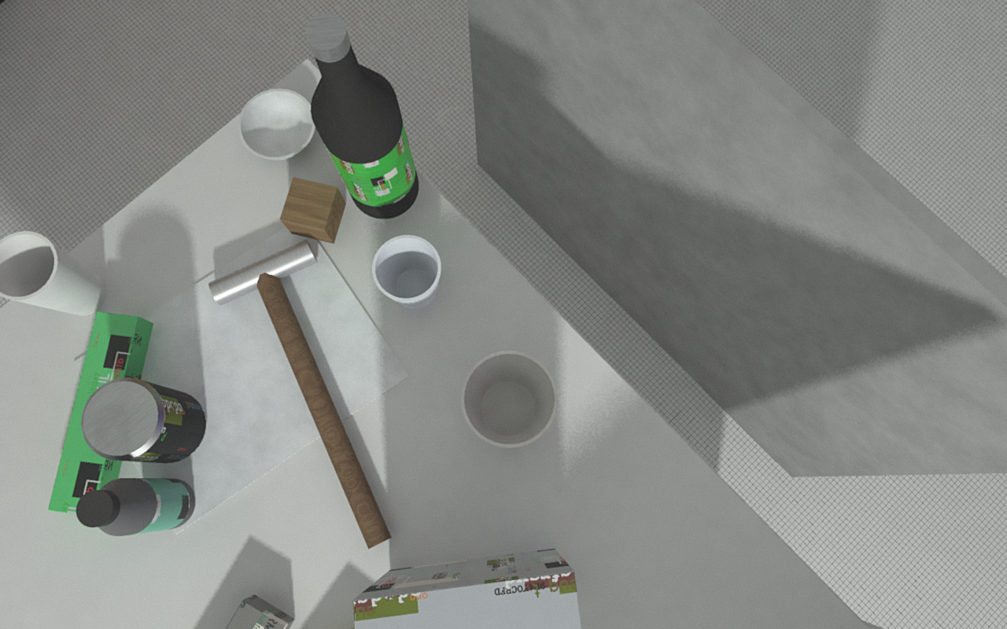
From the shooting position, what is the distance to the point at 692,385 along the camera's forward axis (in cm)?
153.8

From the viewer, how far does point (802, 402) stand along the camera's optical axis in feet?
3.892

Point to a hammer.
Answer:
(307,374)

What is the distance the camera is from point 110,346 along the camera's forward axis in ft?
2.548

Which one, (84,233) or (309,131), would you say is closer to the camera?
(309,131)

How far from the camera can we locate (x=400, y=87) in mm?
1671

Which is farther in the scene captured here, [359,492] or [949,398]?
[949,398]

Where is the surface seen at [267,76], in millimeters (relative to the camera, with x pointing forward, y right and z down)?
(1674, -512, -516)

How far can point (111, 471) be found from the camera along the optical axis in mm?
767

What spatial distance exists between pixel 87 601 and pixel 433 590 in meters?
0.412

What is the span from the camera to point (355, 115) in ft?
2.096

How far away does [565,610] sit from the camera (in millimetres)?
569

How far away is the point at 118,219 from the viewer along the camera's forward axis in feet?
2.771

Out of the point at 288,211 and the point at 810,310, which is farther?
the point at 810,310

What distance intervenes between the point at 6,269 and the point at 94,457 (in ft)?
0.651

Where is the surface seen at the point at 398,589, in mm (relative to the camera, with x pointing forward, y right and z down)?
(601, -82, 214)

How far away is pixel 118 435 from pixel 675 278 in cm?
83.4

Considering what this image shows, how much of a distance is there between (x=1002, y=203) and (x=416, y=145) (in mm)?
1241
